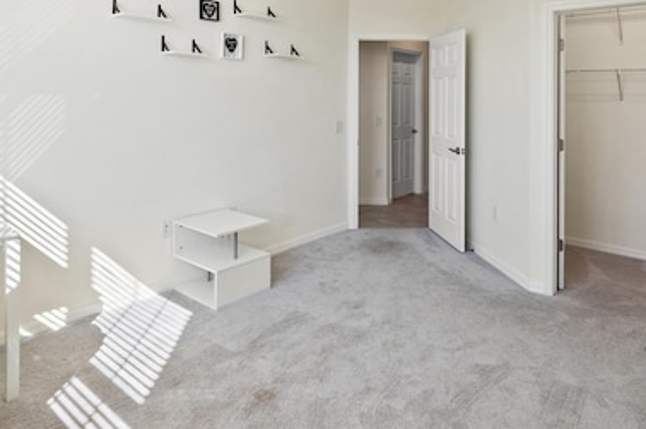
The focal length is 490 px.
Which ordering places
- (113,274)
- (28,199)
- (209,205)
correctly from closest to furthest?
(28,199)
(113,274)
(209,205)

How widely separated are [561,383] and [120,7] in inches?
128

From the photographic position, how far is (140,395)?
2309 millimetres

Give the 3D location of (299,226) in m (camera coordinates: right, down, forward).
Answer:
(-0.24, 0.10, 4.72)

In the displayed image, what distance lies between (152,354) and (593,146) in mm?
4182

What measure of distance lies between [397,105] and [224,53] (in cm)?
368

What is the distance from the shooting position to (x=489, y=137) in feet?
14.0

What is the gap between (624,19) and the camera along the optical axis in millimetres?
4339

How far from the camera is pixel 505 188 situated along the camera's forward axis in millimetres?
4086

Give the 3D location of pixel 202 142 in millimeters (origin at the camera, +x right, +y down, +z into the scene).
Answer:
(-919, -550, 3620)

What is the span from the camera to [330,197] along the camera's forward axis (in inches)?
200

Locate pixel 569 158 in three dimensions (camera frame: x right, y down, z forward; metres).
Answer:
(2.32, -0.56, 4.84)

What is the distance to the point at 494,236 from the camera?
4.29m

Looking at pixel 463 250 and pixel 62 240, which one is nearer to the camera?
pixel 62 240

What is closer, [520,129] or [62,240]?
[62,240]

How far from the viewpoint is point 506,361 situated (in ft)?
9.01

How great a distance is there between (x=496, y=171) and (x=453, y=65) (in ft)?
3.59

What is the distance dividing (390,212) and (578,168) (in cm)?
217

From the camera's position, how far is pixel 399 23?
16.5 ft

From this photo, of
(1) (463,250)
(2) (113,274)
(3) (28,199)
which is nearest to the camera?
(3) (28,199)

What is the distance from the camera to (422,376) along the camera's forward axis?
8.44 feet

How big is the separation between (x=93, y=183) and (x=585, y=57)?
4331 mm

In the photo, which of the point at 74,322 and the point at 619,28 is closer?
the point at 74,322
